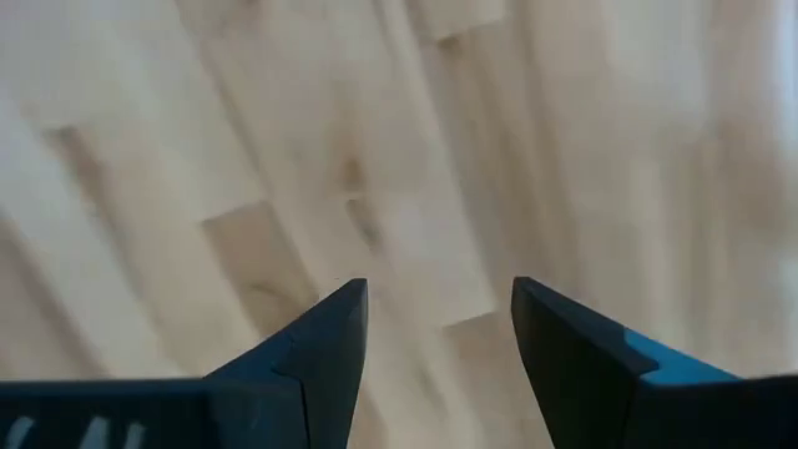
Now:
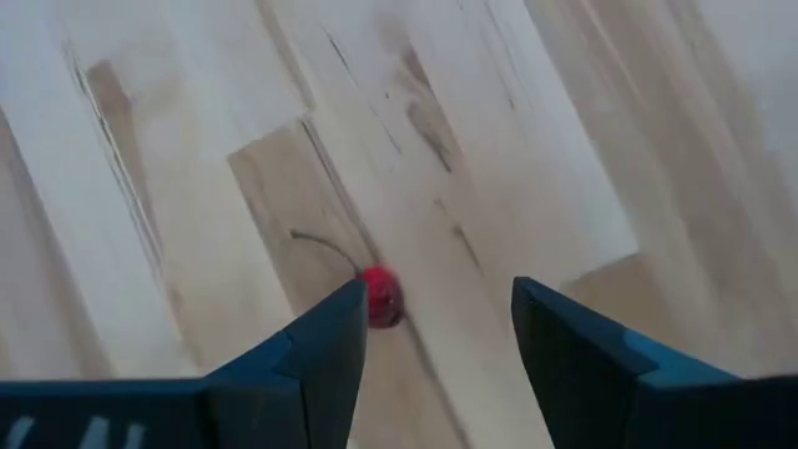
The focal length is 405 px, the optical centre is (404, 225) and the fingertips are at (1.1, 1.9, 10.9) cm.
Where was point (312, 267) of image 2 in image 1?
[271, 310]
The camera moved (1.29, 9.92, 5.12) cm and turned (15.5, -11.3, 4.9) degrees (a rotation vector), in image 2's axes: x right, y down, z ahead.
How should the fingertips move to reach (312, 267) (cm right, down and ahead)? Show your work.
In image 1: (271, 310)
Lens distortion: small
Without the rotation = (271, 310) rotated by (-15.5, 11.3, -4.9) degrees = (359, 437)
Disparity in y = 437 - 267 = 170 px
Pixels from centre = 437 - 225 = 212 px
Depth = (focal length · move down - pixels from centre · move ahead) / disparity = (405 · 9.92 - 212 · 5.12) / 170 = (4017.6 - 1085.44) / 170 = 2932.16 / 170 = 17.2 cm
Right of the camera = (x - centre x) · depth / focal length = (312 - 404) · 17.2 / 405 = -3.9 cm
Down from the camera = (y - centre y) · depth / focal length = (267 - 225) · 17.2 / 405 = 1.8 cm
From the fingertips = (right, down, depth) - fingertips = (-3.9, 1.8, 17.2) - (1.1, 1.9, 10.9) = (-5.0, -0.1, 6.3) cm
Between the fingers? no
